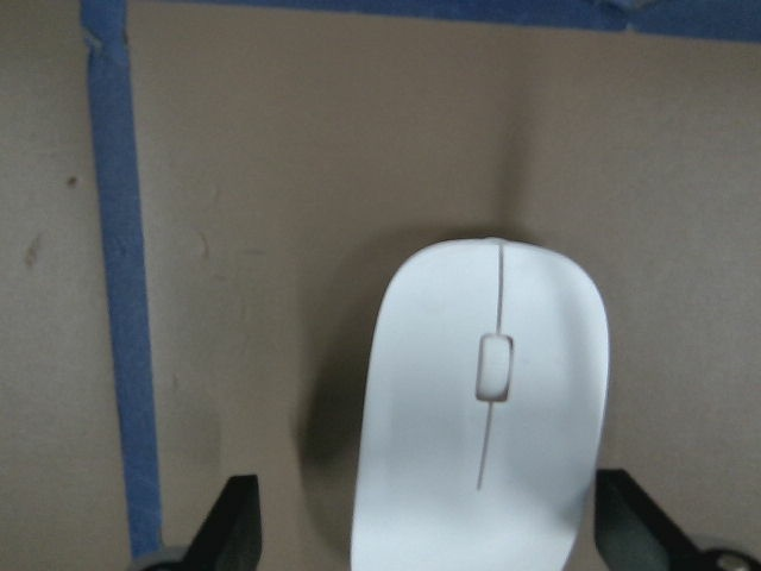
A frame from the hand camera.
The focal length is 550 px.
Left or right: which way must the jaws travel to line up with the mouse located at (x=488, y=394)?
right
